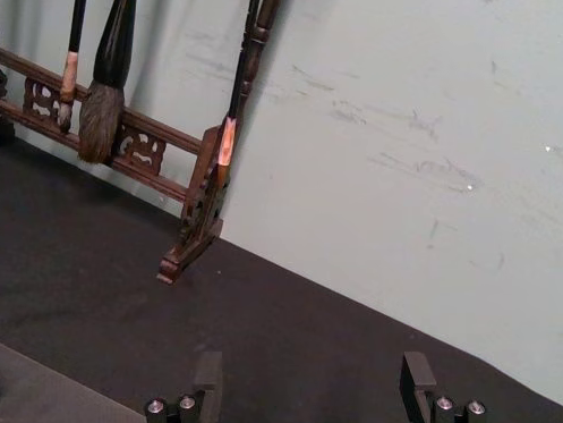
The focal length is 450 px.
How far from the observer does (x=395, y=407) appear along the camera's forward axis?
323mm

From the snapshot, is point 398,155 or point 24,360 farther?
point 398,155

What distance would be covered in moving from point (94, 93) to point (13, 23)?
0.19 metres

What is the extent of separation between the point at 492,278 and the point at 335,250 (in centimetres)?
13.9

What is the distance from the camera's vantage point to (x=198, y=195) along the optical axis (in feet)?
1.17

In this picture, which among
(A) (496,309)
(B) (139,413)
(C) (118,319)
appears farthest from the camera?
(A) (496,309)

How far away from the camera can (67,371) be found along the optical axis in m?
0.26

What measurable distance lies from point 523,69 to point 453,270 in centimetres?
17.1

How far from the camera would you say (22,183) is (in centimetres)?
42.0

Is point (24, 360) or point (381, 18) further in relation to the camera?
point (381, 18)

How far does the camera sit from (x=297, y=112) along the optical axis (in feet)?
1.27

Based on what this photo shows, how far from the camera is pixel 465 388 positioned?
14.39 inches

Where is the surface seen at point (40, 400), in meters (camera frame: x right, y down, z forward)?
(-0.131, 0.103, 0.240)

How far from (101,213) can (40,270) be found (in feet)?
0.32

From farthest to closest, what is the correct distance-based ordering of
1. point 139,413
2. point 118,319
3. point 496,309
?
point 496,309, point 118,319, point 139,413

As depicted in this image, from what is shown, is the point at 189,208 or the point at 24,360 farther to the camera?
the point at 189,208

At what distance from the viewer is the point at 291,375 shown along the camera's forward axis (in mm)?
318

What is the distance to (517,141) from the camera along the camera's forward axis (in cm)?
33.9

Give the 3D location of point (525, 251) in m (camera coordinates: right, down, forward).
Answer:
(0.203, 0.033, 0.364)

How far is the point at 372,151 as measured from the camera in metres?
0.38

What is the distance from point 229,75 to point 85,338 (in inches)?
9.56

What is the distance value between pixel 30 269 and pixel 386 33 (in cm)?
32.0

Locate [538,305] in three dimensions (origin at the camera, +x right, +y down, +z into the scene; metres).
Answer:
(0.221, 0.081, 0.374)
